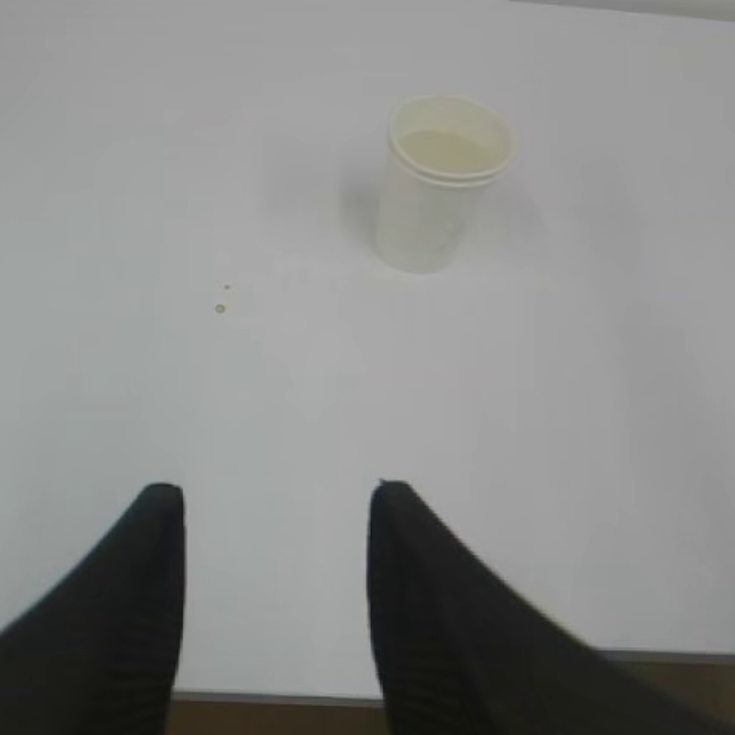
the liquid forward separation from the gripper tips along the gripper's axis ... 371 millimeters
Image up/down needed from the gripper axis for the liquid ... up
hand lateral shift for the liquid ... 104 millimeters to the right
